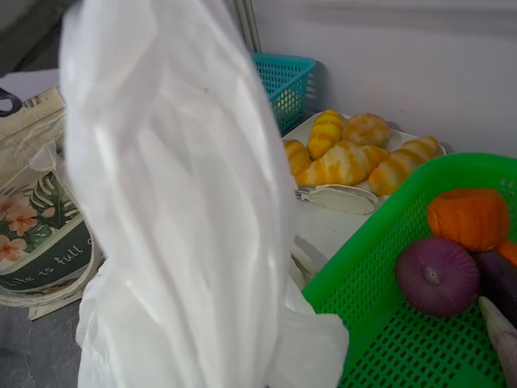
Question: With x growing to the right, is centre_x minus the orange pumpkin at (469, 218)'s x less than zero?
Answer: Yes.

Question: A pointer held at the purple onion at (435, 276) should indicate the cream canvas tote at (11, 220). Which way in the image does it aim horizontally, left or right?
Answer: Left.

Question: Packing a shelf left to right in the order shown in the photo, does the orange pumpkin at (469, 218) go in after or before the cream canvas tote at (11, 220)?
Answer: After.

